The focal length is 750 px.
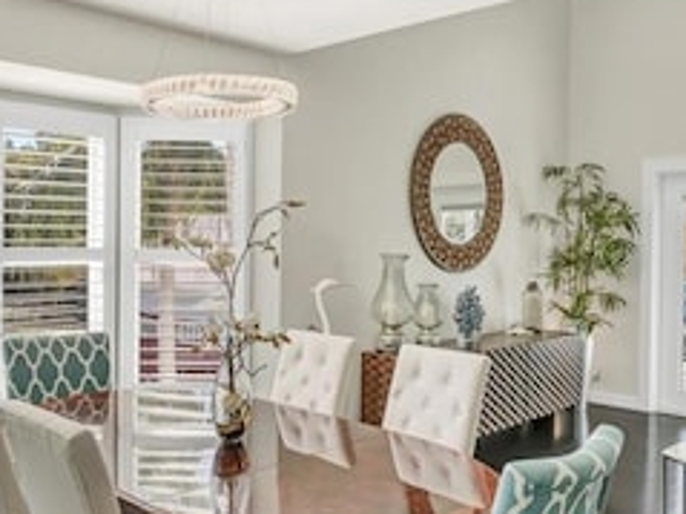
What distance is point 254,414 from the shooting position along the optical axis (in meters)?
3.04

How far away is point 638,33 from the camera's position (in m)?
6.51

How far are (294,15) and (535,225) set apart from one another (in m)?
3.56

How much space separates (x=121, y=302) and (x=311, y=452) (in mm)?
2226

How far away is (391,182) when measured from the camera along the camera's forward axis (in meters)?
5.30

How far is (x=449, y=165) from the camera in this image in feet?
18.9

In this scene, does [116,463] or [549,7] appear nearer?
[116,463]

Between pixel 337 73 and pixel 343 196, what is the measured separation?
80cm

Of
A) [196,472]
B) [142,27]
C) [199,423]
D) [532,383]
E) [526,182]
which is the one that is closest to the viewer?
[196,472]

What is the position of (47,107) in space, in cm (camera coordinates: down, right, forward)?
(-82, -163, 405)

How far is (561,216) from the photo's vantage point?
22.5 ft

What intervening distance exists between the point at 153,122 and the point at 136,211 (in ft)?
1.75

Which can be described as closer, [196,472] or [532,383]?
[196,472]

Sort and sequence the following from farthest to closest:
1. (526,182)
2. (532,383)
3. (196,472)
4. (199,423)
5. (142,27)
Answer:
(526,182)
(532,383)
(142,27)
(199,423)
(196,472)

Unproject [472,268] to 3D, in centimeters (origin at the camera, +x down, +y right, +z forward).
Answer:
(8, 99, 595)

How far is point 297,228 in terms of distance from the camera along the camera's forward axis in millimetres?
4626

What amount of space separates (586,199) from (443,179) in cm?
169

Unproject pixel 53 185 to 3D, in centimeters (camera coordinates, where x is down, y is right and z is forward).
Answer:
(-40, -162, 412)

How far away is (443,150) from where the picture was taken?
18.7 feet

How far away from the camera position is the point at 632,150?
6.55 metres

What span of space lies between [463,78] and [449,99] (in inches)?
9.6

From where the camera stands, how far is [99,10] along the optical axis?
372cm

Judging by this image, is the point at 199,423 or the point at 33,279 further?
the point at 33,279
